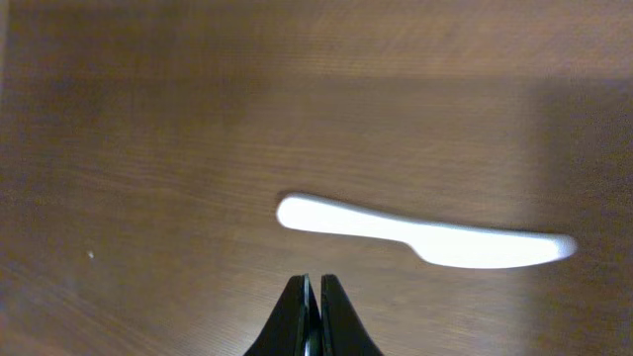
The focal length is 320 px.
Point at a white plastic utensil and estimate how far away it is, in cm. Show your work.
Location: (449, 245)
Edges: (276, 214), (560, 259)
Span in pixels = √((560 - 276)² + (259 - 214)²) = 288 px
Real span ≈ 18.1 cm
Depth = focal length · real span / span in pixels = 320 · 18.1 / 288 = 20.1 cm
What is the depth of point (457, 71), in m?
0.203
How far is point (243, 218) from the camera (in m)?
0.255
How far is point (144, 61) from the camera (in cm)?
29.8
